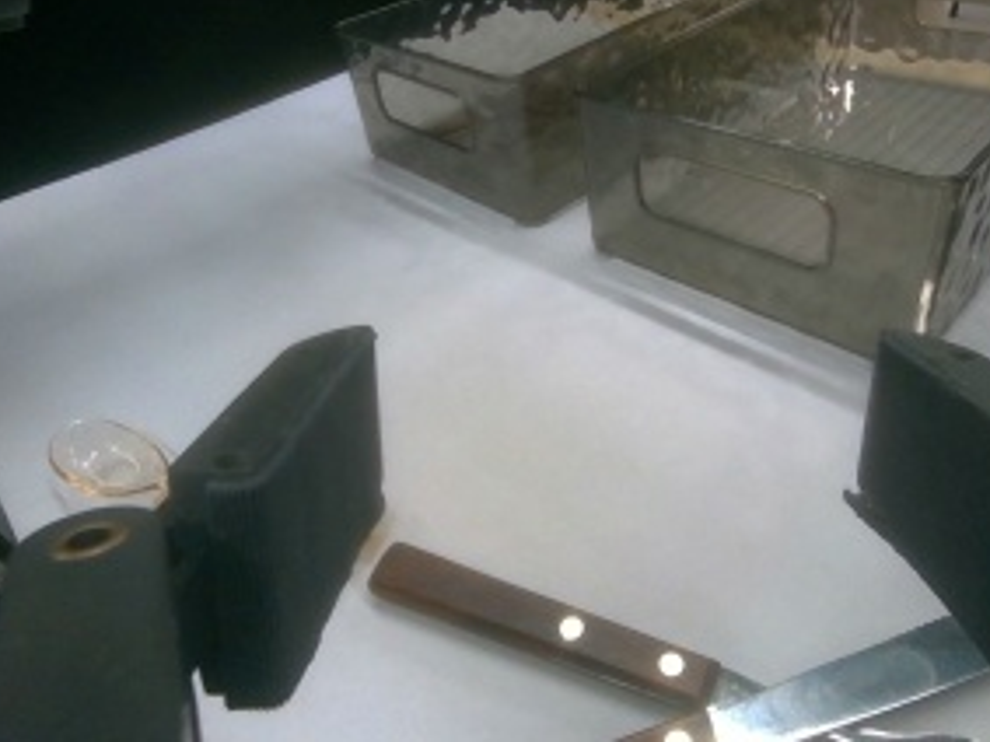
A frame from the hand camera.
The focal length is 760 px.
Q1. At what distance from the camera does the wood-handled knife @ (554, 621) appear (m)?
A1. 0.199 meters.

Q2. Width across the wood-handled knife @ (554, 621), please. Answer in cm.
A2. 1.4 centimeters.

